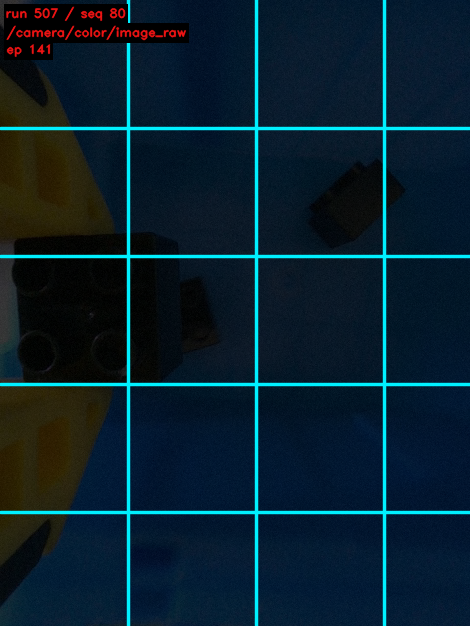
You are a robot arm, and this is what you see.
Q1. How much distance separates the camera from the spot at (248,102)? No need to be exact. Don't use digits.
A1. Fifteen centimetres

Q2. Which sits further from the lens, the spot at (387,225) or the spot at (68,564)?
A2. The spot at (387,225)

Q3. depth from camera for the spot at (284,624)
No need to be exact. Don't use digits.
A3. Nine centimetres

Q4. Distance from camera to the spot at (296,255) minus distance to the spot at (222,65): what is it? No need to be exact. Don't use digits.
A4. Seven centimetres

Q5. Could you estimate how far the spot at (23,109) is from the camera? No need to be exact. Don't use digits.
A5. Six centimetres

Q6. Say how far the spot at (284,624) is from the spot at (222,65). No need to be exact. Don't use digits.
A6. Sixteen centimetres

